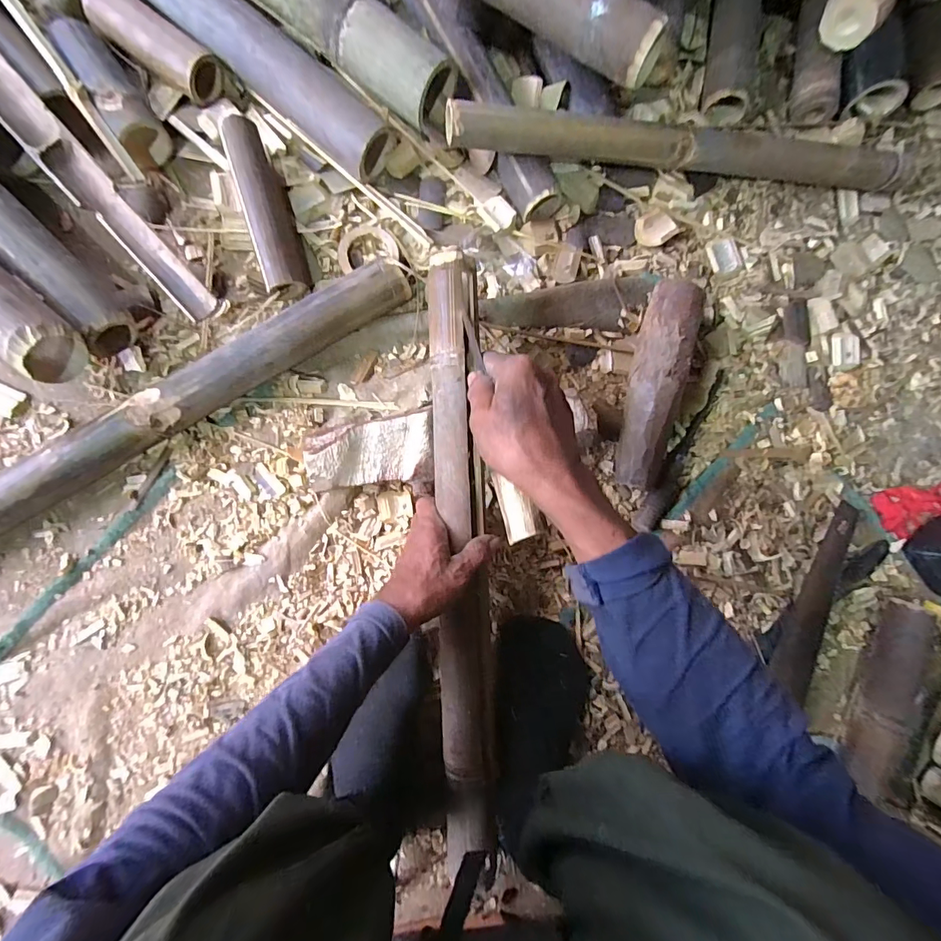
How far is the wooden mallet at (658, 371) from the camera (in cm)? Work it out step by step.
Endpoints: (681, 278), (631, 488)
Real size ≈ 26.6 cm
Size in the image = √((681 - 631)² + (488 - 278)²) = 216 px
Focal length ≈ 450 px
Depth = focal length × real size / size in the image = 450 × 26.6 / 216 = 55.4 cm
